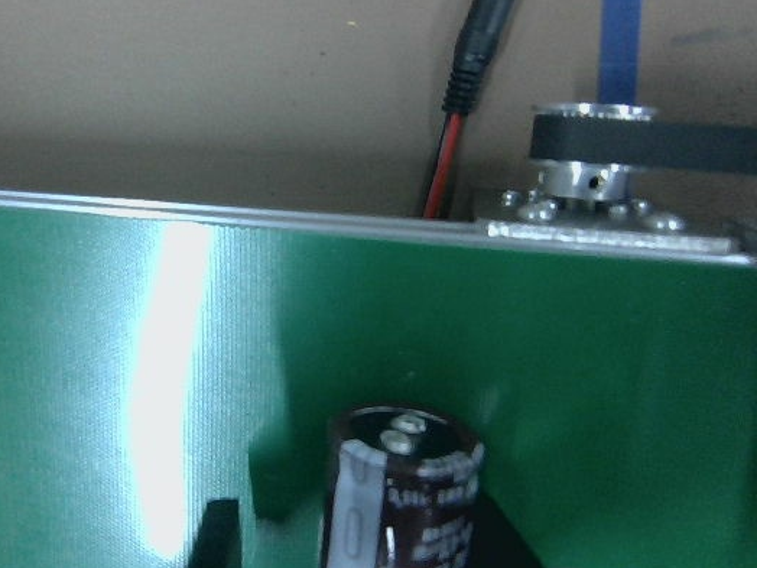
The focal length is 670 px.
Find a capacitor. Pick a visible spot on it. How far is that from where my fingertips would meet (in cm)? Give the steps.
Where the fingertips would meet: pixel (348, 532), depth ~ 16.0 cm
Capacitor: pixel (402, 492), depth ~ 12.1 cm
Forward = object depth - fingertip depth = 12.1 - 16.0 = -3.9 cm
Right of the fingertips ~ 0.7 cm
Down from the fingertips ~ -2.2 cm
Distance = sqrt(forward**2 + right**2 + down**2) = sqrt((-3.9)**2 + 0.7**2 + (-2.2)**2) = 4.5 cm
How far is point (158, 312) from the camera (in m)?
0.154
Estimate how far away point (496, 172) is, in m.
0.196
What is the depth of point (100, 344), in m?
0.159
